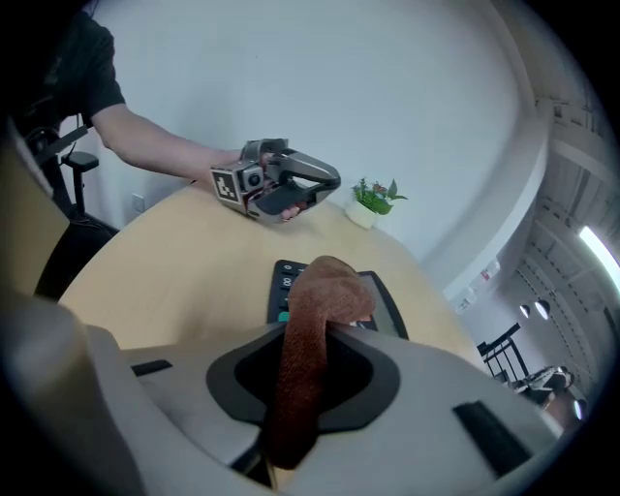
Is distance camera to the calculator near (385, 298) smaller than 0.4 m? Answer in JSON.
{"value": true}

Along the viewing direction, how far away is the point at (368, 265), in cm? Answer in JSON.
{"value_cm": 33.8}

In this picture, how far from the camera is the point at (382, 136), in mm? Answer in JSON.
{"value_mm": 496}

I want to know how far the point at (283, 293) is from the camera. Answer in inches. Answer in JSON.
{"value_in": 5.6}

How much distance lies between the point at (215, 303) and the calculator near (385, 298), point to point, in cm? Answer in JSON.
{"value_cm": 19.3}

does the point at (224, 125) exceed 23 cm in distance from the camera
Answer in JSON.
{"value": true}

